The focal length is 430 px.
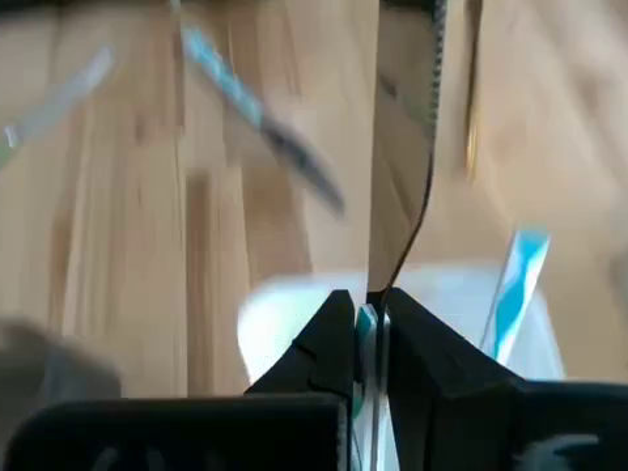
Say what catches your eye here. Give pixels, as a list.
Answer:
- knife (402, 170)

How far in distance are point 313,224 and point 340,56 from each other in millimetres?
160

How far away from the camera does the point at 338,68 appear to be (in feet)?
1.18

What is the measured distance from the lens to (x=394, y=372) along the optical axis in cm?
7.6

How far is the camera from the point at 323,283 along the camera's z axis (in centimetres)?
28.4

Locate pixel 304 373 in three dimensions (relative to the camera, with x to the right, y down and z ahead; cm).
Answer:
(-0.1, 2.1, 6.4)

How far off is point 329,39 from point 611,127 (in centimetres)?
23.8

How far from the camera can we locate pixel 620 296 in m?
0.26

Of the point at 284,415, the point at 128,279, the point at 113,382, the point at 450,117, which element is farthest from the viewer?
the point at 450,117

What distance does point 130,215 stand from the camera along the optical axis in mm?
321

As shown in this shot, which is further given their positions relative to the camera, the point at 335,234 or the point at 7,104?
the point at 7,104

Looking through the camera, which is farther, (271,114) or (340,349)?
(271,114)

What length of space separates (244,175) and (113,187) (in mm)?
104

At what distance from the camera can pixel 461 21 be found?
0.37 meters

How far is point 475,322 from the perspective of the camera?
26.3 centimetres

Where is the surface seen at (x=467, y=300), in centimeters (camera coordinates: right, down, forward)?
(9.9, 4.2, 26.9)

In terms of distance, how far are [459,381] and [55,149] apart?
388 millimetres

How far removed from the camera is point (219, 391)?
26.3 cm
